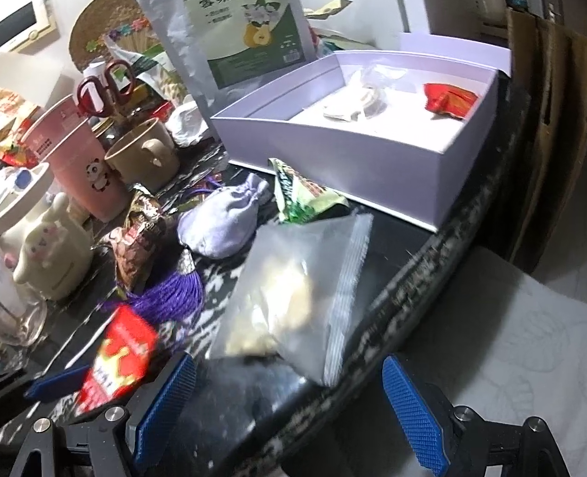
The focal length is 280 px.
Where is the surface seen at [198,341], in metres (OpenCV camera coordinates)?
(-0.060, 0.063, 0.162)

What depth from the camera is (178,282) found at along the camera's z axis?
0.191m

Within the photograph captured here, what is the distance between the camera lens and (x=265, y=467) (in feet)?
0.358

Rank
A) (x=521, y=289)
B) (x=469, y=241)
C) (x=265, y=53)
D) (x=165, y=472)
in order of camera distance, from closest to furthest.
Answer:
(x=165, y=472) < (x=469, y=241) < (x=265, y=53) < (x=521, y=289)

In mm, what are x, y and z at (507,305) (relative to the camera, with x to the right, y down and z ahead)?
(346, 94, 351)

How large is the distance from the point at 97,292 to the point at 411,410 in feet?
0.934

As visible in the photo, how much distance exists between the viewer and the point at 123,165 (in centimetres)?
28.2

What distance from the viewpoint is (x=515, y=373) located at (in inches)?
10.94

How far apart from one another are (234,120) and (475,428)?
0.850ft

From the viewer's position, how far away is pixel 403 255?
0.162 m

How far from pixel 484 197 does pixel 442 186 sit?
0.075 meters

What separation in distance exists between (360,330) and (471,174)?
16.0cm

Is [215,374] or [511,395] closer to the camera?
[215,374]

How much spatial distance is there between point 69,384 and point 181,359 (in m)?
0.119

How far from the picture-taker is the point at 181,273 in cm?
19.2

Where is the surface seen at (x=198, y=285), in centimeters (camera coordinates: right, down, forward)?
(-6.6, 3.2, 18.7)

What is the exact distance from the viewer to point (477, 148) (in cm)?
19.6

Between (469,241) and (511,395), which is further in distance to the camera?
(511,395)

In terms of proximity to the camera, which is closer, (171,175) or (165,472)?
(165,472)

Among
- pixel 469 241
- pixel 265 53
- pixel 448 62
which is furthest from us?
pixel 265 53

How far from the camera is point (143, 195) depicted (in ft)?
0.741

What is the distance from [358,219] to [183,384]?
11.9 centimetres

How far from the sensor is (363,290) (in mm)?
154
